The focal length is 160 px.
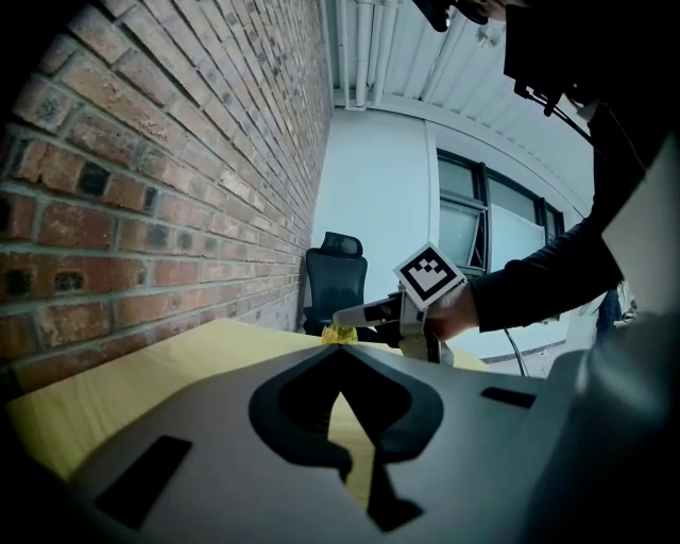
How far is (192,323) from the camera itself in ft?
0.900

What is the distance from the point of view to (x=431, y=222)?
134.5 centimetres

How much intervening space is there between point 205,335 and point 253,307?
294mm

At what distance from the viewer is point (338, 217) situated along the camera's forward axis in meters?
1.370

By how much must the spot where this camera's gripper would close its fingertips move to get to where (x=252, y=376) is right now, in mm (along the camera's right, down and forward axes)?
(-49, -1, -47)

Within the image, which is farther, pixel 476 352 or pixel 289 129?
pixel 476 352

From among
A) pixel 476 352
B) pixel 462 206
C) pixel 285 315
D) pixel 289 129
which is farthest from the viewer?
pixel 462 206

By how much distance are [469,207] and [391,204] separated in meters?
1.212

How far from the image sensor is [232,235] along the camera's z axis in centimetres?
39.1

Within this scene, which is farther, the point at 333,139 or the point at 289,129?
the point at 333,139

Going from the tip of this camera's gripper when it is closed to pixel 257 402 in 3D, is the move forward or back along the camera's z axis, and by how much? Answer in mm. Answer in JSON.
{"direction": "back", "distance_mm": 63}

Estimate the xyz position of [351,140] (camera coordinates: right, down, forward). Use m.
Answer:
(0.131, -1.297, 1.366)

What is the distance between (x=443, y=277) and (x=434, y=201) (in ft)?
5.140

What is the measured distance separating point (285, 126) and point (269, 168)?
23.5 cm

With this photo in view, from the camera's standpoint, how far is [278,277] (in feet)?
2.512

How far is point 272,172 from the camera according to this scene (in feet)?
1.758

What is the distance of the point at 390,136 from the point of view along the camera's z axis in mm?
1355

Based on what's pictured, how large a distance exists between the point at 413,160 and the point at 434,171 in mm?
235

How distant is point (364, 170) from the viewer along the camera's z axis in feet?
4.467

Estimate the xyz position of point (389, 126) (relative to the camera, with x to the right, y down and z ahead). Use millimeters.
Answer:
(554, -1540, 1355)

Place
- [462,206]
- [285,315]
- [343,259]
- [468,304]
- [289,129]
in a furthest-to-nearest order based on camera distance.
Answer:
[462,206]
[343,259]
[285,315]
[289,129]
[468,304]

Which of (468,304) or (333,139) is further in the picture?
(333,139)

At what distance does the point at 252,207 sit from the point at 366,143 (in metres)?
1.497

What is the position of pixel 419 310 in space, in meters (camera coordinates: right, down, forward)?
(0.096, 0.050, 0.174)

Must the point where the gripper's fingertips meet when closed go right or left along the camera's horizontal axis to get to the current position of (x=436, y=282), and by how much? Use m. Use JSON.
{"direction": "right", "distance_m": 0.108}

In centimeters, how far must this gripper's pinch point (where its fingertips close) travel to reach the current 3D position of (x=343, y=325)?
15.3

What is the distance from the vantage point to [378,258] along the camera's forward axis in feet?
4.454
